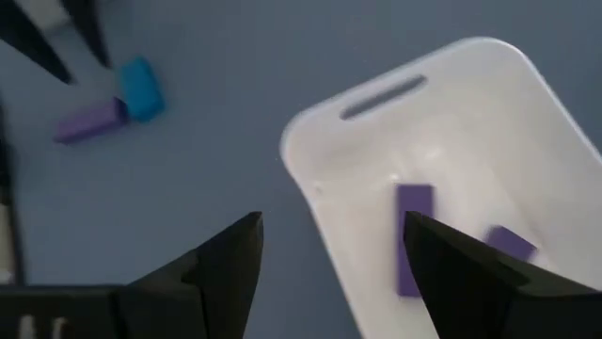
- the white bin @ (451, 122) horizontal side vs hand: right
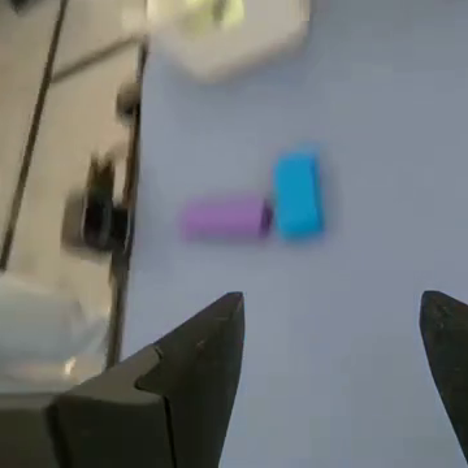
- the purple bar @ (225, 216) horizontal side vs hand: left
